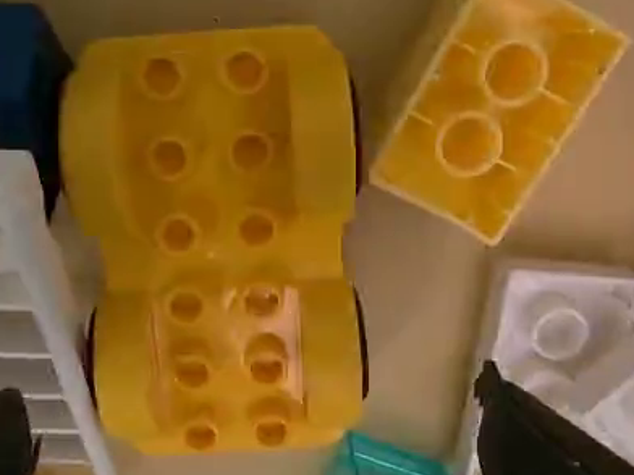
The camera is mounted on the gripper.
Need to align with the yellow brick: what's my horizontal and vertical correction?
Right: 0.048 m; up: 0.033 m
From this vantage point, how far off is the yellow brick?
0.125 m
